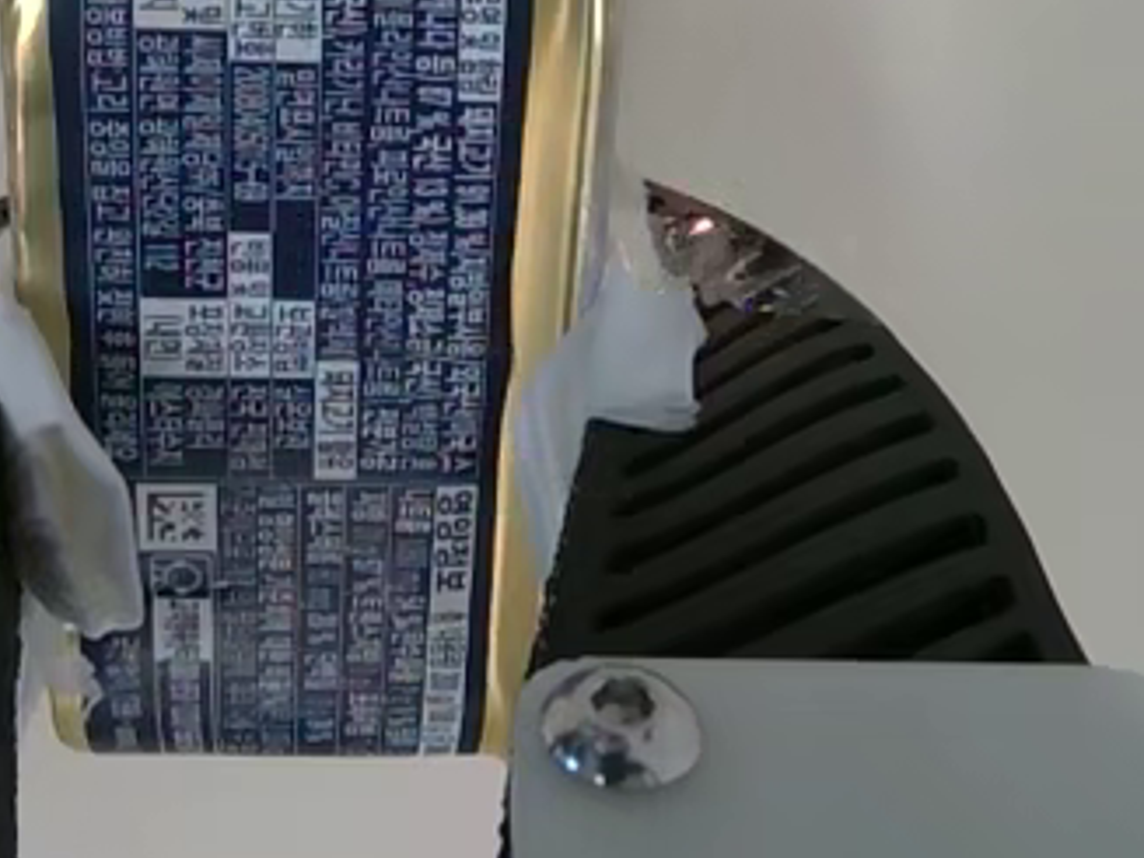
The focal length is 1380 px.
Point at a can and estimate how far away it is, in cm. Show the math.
Position in the image: (306, 43)
Endpoints: (17, 288), (591, 279)
Span in the image = √((591 − 17)² + (288 − 279)²) = 574 px
Real span ≈ 4.3 cm
Depth = focal length × real span / span in the image = 1380 × 4.3 / 574 = 10.3 cm
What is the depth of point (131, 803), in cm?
25.0
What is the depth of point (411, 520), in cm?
11.2
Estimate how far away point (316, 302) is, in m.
0.10
